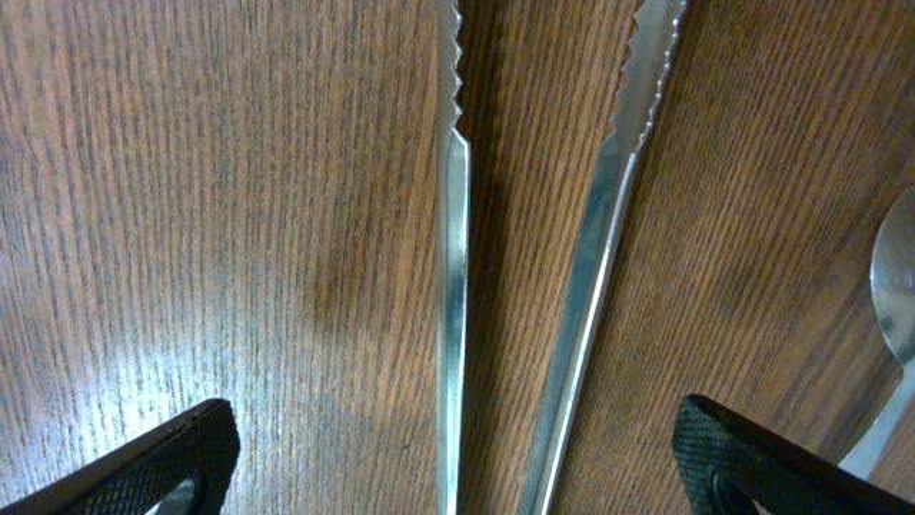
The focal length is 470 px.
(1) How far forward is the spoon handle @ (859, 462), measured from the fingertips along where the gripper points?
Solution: About 1.0 inches, forward only.
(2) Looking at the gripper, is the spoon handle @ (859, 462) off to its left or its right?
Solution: right
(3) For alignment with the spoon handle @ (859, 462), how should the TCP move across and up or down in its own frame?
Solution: Shift 4.7 inches right and 1.6 inches down.
